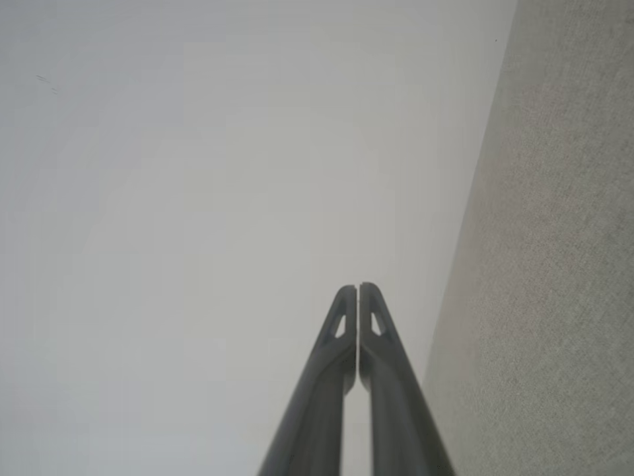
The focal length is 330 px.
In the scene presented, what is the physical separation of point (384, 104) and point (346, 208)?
0.178 meters

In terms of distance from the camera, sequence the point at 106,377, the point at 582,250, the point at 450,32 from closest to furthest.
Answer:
the point at 582,250, the point at 450,32, the point at 106,377

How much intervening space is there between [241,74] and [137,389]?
67.1 cm

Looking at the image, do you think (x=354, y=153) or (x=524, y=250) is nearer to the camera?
(x=524, y=250)

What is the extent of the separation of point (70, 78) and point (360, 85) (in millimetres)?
432

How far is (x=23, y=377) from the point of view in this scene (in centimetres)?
73.0

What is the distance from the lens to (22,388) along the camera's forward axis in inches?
29.14

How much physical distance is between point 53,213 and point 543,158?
709 mm

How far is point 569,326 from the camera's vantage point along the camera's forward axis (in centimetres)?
18.3

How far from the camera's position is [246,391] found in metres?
0.729

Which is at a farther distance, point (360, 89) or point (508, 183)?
point (360, 89)

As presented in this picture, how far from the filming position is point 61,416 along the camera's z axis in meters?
0.768

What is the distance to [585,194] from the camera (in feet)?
0.568

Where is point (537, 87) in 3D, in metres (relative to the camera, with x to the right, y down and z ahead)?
(0.170, -0.116, 0.232)

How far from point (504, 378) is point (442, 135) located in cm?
38.9

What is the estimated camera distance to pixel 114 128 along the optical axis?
1.749 ft

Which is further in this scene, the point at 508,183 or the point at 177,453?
the point at 177,453

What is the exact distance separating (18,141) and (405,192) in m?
0.623

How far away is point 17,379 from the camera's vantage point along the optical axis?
73.1 centimetres

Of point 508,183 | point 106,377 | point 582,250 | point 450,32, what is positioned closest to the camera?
point 582,250

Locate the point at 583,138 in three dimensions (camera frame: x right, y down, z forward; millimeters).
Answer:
(159, -60, 177)

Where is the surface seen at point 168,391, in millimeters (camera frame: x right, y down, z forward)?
(-318, 329, 737)

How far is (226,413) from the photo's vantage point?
755 millimetres
